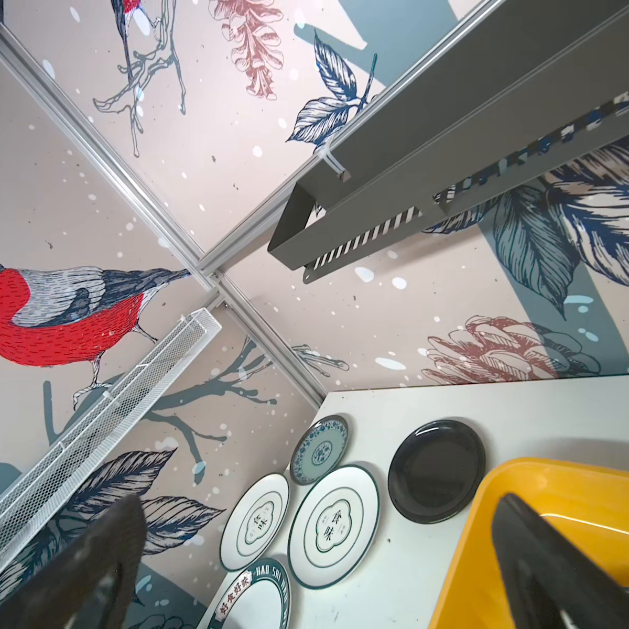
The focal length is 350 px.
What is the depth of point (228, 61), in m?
0.47
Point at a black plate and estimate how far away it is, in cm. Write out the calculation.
Position in the image: (438, 464)
Edge pixels: (412, 520), (460, 422)
Apparent size = sqrt((460 - 412)^2 + (520 - 422)^2) = 109 px
True size: about 14.6 cm
Distance = focal length * true size / apparent size = 350 * 14.6 / 109 = 46.9 cm
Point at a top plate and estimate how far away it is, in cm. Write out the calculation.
Position in the image: (319, 451)
Edge pixels: (293, 479), (346, 421)
Apparent size = sqrt((346 - 293)^2 + (479 - 421)^2) = 79 px
True size: about 15.2 cm
Distance = focal length * true size / apparent size = 350 * 15.2 / 79 = 67.3 cm
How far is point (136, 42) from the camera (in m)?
0.53
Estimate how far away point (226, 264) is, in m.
0.78
